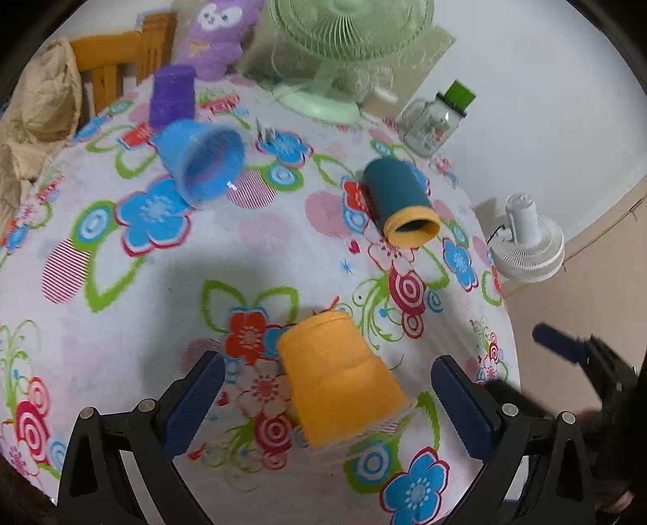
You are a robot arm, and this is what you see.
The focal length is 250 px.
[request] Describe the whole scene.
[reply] A table covered with a colourful floral cloth holds several cups, a glass jar with a green lid, a green fan and a purple plush toy. A smaller white fan is off to the right, and part of a wooden chair with beige fabric over it shows at the upper left. Dark gripper jaws reach in from the bottom of the view.
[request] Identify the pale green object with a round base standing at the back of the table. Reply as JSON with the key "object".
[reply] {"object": "fan"}
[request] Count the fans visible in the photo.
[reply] Two fans
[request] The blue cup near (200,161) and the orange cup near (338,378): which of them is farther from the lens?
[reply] the blue cup
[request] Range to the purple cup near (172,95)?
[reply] 0.182 m
